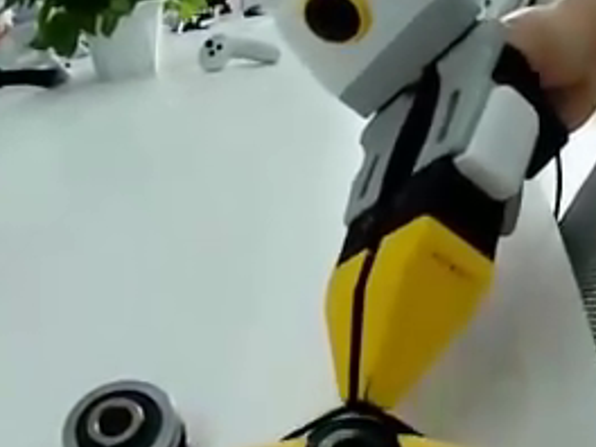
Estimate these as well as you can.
Report the depth value at the spot at (39, 371). Use centimetres. No need to be exact. Reply in plain English. Answer: It's 18 cm away.
please estimate depth for the spot at (1, 312)
Use centimetres. No need to be exact. Reply in plain English. Answer: Somewhere near 22 cm.
How long would a straight line from the spot at (459, 59) to the spot at (39, 371) be in centimetres? No need to be exact. Reply in plain English. Answer: roughly 22 cm
